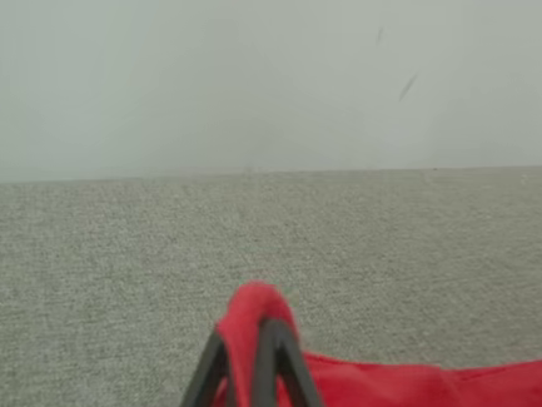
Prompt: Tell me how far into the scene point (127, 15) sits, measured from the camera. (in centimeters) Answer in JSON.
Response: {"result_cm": 38.2}

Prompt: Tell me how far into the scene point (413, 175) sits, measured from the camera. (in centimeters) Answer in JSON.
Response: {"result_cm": 31.9}

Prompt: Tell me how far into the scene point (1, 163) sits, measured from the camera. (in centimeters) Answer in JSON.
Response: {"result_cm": 38.8}

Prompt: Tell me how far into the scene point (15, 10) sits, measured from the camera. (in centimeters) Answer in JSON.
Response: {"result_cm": 36.0}

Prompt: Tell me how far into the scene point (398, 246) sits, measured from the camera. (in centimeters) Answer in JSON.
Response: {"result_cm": 22.2}

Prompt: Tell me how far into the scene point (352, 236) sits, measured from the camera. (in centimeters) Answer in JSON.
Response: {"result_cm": 22.7}

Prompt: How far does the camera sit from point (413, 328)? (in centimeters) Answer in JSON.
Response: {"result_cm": 17.3}

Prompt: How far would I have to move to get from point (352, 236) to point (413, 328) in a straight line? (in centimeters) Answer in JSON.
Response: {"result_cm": 6.0}

